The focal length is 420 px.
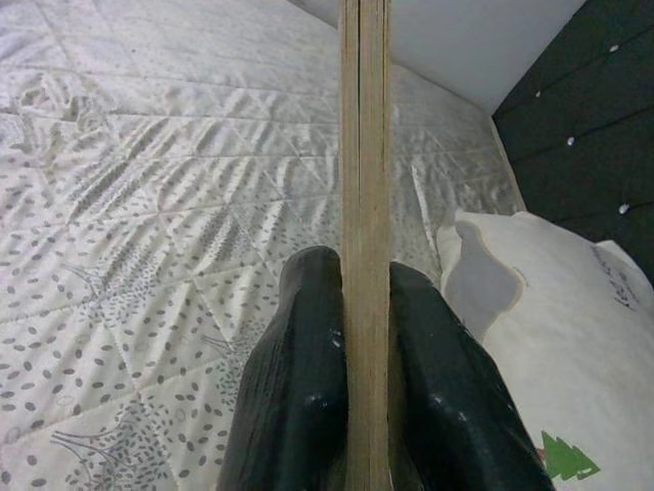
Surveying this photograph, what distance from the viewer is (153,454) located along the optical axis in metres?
0.355

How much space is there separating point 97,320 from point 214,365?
0.121m

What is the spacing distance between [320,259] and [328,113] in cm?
85.9

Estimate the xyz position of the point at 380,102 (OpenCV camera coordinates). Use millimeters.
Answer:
(9, -26, 77)

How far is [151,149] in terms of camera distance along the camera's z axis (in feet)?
1.924

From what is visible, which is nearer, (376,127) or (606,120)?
(376,127)

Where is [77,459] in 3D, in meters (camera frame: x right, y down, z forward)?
(-0.201, 0.172, 0.330)

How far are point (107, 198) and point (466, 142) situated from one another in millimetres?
932

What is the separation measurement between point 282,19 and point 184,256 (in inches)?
34.64

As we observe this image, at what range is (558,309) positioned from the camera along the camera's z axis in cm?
51.3

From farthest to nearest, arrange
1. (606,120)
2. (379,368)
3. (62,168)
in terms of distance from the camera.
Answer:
(606,120) > (62,168) > (379,368)

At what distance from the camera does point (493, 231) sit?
0.661 metres

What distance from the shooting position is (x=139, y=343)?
1.343 feet

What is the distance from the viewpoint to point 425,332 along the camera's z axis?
0.217 ft

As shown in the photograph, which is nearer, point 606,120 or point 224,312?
point 224,312

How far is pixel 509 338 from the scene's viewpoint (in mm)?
497

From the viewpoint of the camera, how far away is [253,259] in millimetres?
544

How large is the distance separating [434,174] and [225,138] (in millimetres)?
486

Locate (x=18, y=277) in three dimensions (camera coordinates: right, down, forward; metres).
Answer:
(-0.298, 0.033, 0.399)

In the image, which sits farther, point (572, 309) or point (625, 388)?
point (572, 309)

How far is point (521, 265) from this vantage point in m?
0.583

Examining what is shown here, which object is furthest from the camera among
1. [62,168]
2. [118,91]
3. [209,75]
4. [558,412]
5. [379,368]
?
[209,75]

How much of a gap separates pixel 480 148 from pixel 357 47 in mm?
1178
